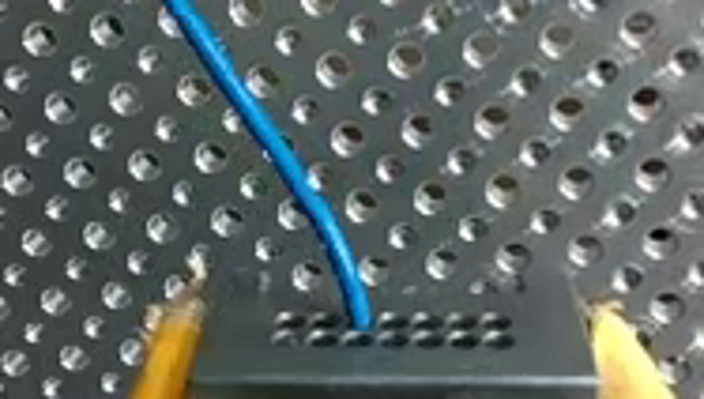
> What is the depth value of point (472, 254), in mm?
I'd say 318 mm.
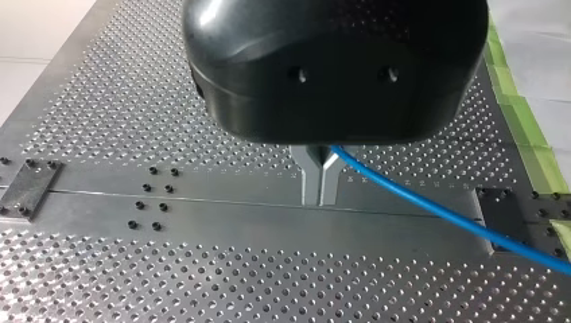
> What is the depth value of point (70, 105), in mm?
I'd say 663 mm.
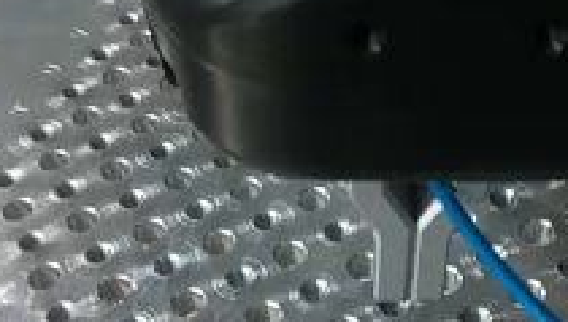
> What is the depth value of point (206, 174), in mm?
I'd say 237 mm.
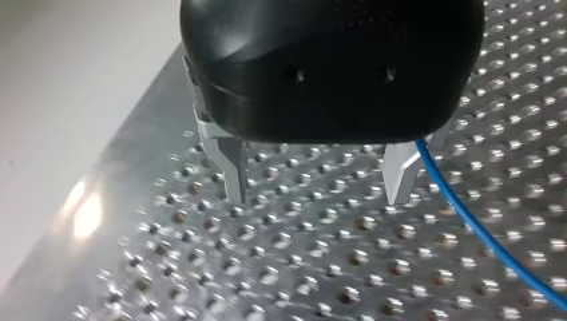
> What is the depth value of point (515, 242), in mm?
I'd say 201 mm.
